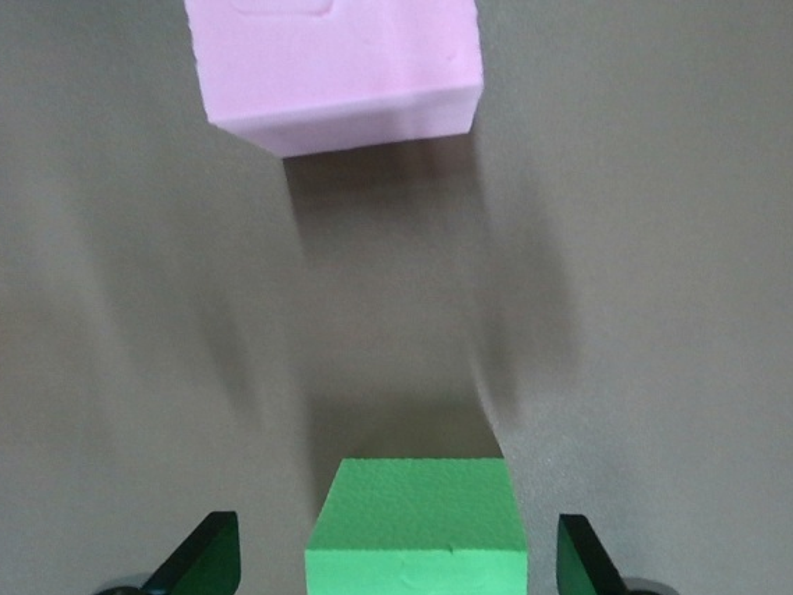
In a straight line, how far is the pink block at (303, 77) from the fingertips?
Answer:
13.0 centimetres.
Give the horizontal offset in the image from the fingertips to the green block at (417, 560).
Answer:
0.6 centimetres right.
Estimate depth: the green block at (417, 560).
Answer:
14.3 centimetres.
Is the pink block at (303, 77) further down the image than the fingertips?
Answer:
No.
